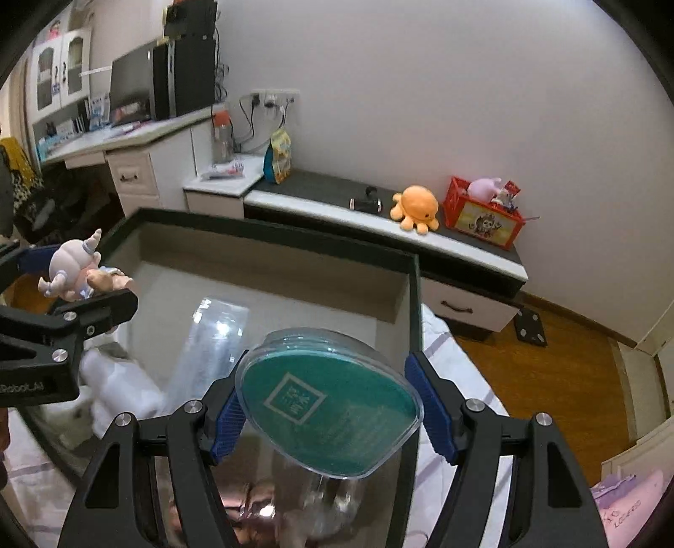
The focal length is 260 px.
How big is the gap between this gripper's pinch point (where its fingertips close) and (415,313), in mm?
68

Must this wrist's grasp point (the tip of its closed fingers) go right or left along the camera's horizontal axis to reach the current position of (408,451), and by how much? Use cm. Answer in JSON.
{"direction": "right", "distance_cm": 3.6}

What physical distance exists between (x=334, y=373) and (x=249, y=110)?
1.286 meters

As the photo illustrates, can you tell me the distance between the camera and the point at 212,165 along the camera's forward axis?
1.025 metres

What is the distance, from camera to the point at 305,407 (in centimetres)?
8.1

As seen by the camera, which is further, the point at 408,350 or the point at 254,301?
the point at 254,301

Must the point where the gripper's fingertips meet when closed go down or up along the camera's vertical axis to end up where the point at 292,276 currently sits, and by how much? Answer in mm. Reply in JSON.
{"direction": "up", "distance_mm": 47}

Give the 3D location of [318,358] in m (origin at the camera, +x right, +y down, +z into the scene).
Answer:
(-0.004, 0.022, 0.079)

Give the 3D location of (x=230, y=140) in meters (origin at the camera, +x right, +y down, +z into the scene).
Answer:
(-0.478, -0.699, 1.013)

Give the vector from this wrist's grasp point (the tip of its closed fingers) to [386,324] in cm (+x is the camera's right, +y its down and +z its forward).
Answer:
(4.5, -0.7, 8.2)

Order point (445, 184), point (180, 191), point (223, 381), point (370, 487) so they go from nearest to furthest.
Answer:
point (223, 381)
point (370, 487)
point (180, 191)
point (445, 184)

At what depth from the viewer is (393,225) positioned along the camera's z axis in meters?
0.897

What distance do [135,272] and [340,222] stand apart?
0.739m

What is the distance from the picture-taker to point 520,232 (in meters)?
1.065

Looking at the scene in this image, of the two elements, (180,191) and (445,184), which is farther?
(445,184)

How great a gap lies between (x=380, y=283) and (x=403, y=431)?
140 millimetres

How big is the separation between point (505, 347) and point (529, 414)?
37.0 centimetres

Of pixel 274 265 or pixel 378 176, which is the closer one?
pixel 274 265

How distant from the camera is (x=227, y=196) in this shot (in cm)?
89.4

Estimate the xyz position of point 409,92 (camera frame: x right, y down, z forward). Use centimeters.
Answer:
(31.0, -78.4, 78.9)

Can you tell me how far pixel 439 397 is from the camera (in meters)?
0.077

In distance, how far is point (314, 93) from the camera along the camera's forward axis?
876 millimetres

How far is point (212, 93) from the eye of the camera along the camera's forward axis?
845mm

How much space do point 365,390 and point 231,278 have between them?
0.183 metres

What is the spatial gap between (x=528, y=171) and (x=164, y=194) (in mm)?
1565

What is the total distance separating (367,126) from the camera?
939 mm

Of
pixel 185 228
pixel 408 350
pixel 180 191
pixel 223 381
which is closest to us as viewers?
pixel 223 381
